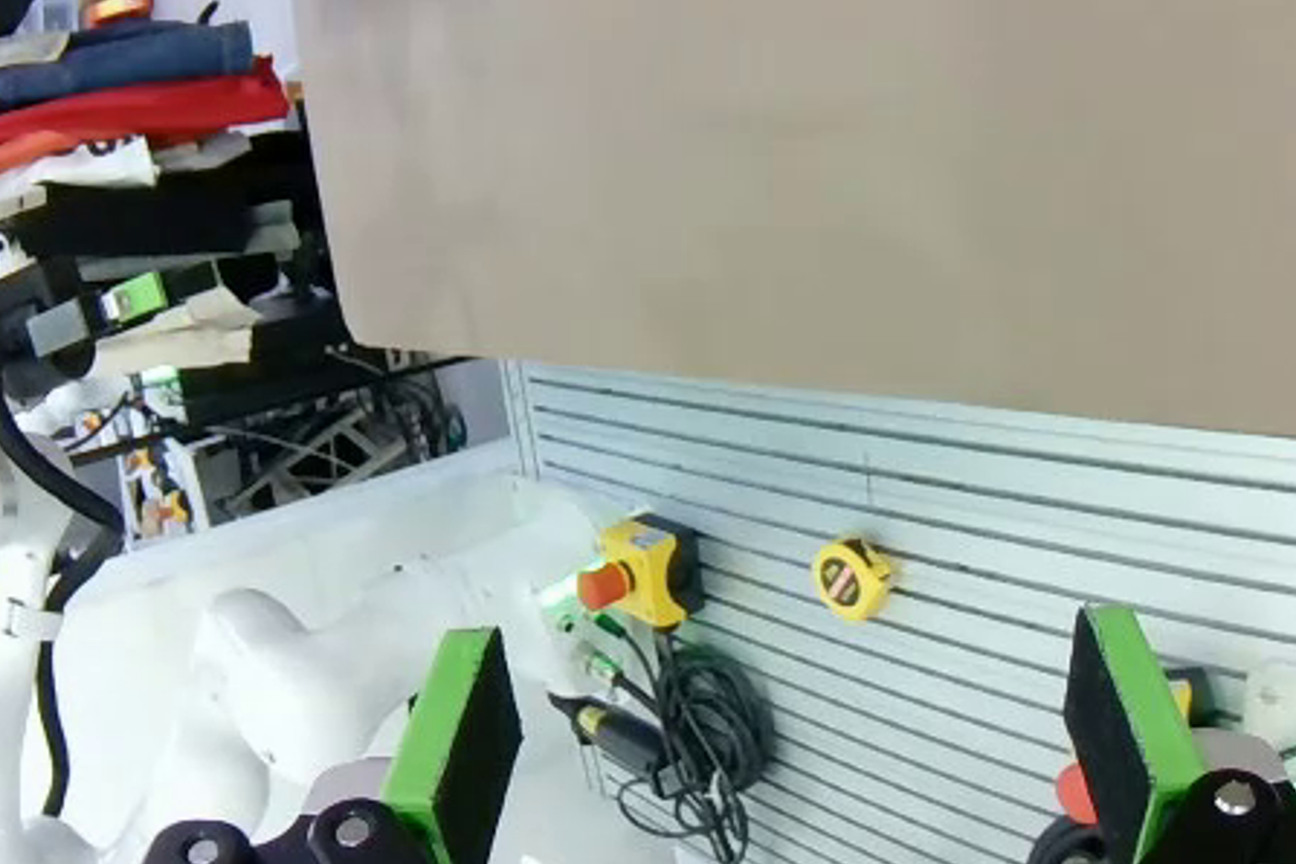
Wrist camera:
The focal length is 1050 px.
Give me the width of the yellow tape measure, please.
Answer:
0.059 meters
